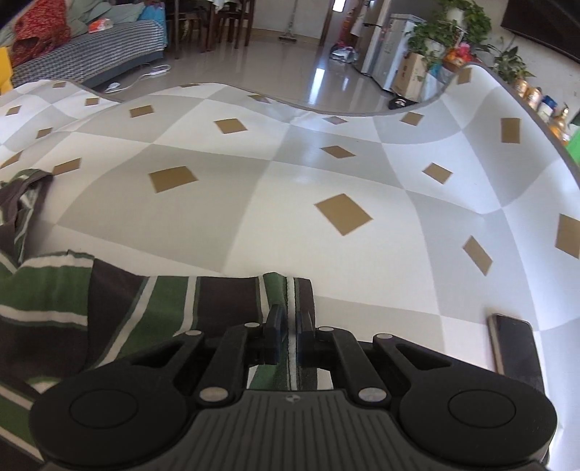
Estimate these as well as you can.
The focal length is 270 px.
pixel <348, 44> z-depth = 277 cm
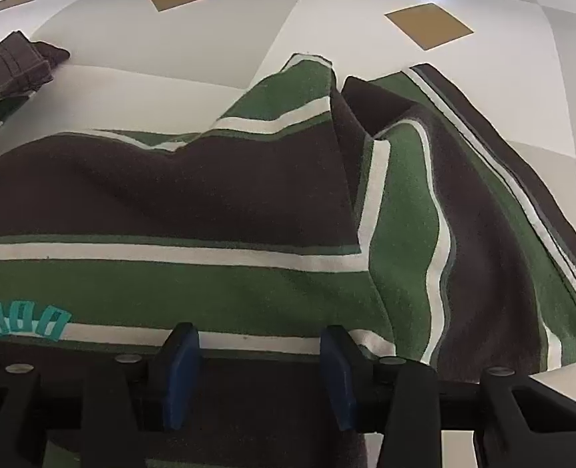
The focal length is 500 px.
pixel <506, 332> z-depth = 17 cm
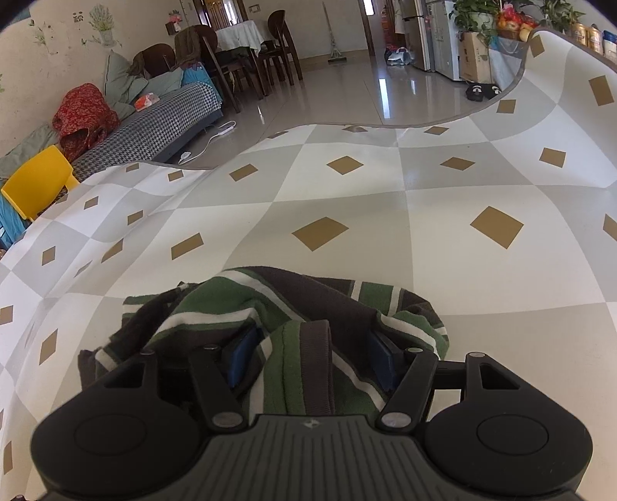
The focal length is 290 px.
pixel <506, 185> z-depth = 28 cm
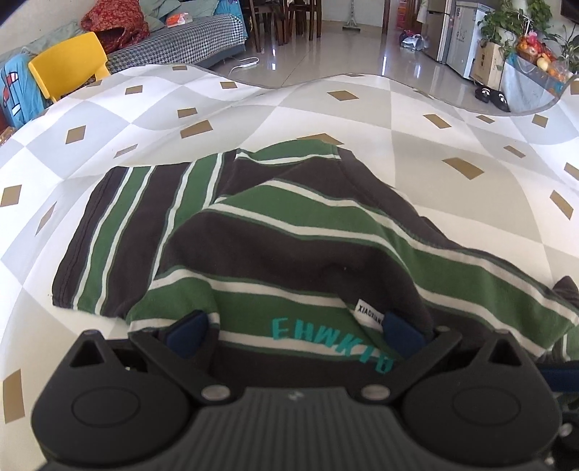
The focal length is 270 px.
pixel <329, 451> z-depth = 4 cm
